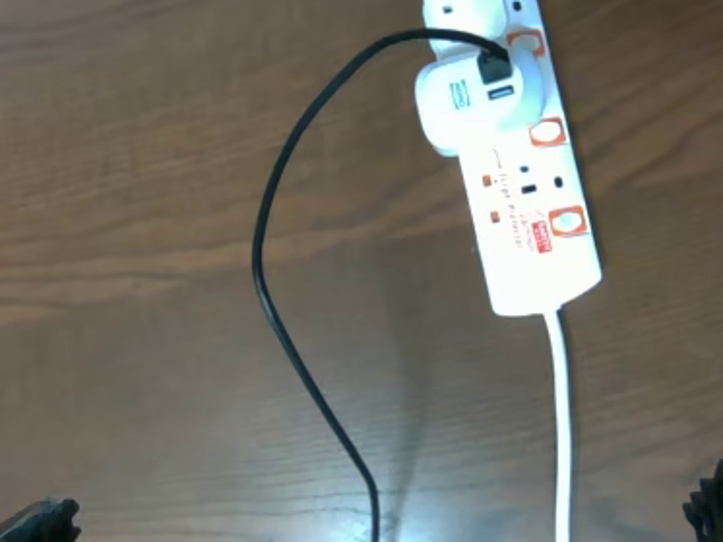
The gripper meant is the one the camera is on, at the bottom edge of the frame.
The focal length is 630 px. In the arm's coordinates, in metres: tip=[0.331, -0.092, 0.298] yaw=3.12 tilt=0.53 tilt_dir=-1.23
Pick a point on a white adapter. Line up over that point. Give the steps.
White adapter: pixel (493, 117)
Going straight down, the gripper lands at: (466, 389)
Error right in the picture: about 0.018 m
Error up in the picture: about 0.151 m
Picture right, in the arm's axes = (cos(yaw), sin(yaw)) = (cos(3.12), sin(3.12)) = (-1.000, 0.022)
Picture up, in the arm's axes = (-sin(yaw), cos(yaw)) = (-0.022, -1.000)
Move = error right * picture right + error up * picture up = 0.018 * (-1.000, 0.022) + 0.151 * (-0.022, -1.000) = (-0.021, -0.151) m
New position = tip + move = (0.331, -0.092) + (-0.021, -0.151) = (0.310, -0.243) m
Distance to move = sqrt((-0.021)^2 + (-0.151)^2) = 0.152 m
Lined up already (within 0.02 m)? 0.152 >= 0.02, so no
